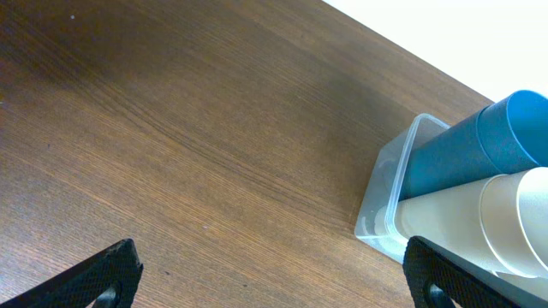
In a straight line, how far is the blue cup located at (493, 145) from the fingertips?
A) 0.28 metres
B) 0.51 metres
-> A) 0.28 metres
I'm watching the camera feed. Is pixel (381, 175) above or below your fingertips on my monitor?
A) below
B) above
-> B) above
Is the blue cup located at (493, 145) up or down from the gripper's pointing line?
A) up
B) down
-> B) down
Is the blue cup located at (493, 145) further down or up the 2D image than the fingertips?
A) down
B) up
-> B) up
